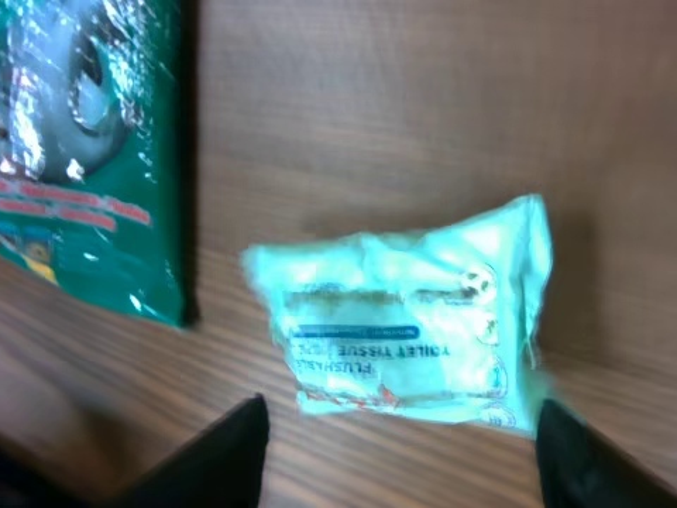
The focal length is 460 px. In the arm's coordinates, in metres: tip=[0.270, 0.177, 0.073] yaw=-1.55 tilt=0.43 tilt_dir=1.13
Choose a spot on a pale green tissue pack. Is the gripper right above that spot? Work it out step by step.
Pale green tissue pack: pixel (406, 332)
Where the gripper would land: (458, 338)
Offset right in the image ≈ -0.015 m
Offset up in the image ≈ -0.001 m
Image right, in the arm's axes = (cos(yaw), sin(yaw)) = (cos(-1.55), sin(-1.55)) = (0.021, -1.000)
Image up, in the arm's axes = (-sin(yaw), cos(yaw)) = (1.000, 0.021)
Move = offset right × image right + offset up × image up = -0.015 × (0.021, -1.000) + (-0.001) × (1.000, 0.021) = (-0.001, 0.015) m
Goal = tip + move = (0.270, 0.177) + (-0.001, 0.015) = (0.269, 0.192) m
Length of the move = √((-0.001)² + 0.015²) = 0.015 m
Lined up (within 0.02 m)? 0.015 < 0.02, so yes
